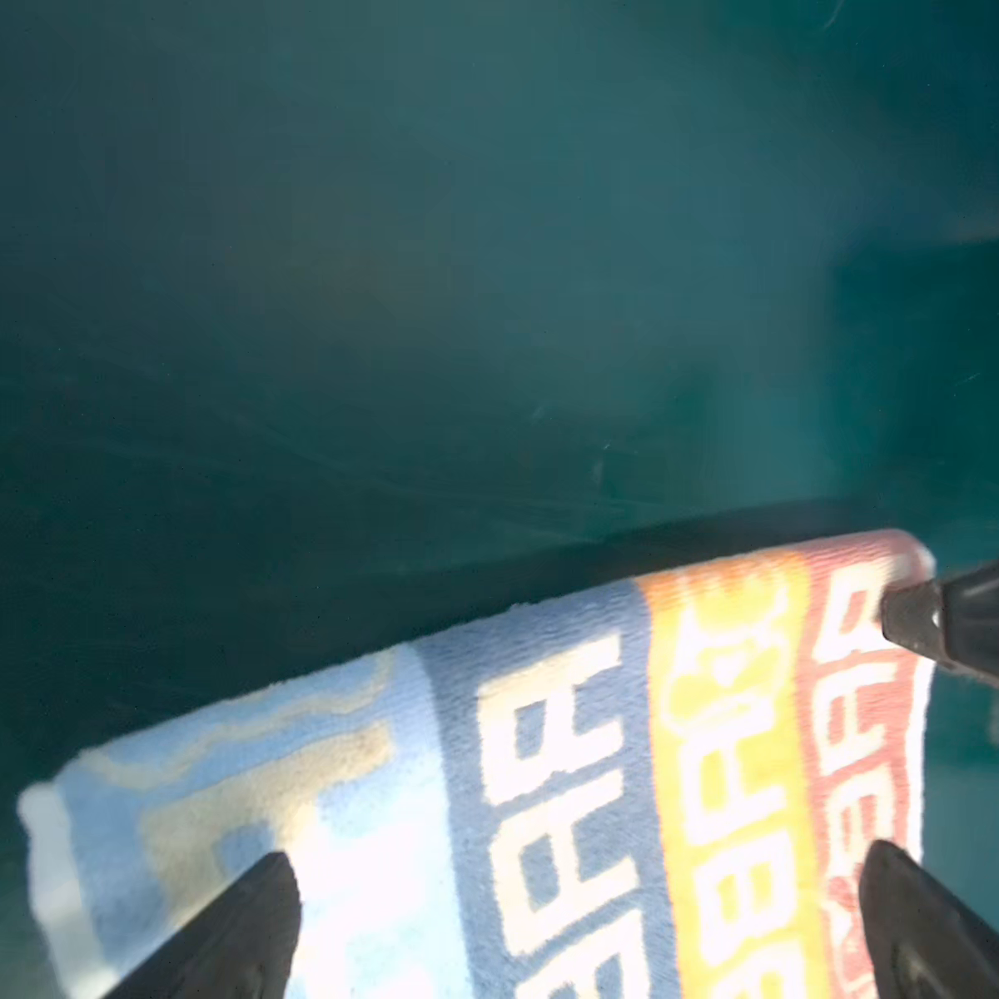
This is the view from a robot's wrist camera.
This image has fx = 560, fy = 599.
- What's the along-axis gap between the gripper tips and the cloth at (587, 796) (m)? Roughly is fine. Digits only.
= 0.04
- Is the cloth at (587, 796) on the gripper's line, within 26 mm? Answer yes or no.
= No.
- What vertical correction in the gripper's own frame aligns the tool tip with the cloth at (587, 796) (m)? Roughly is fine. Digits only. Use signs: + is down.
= 0.04
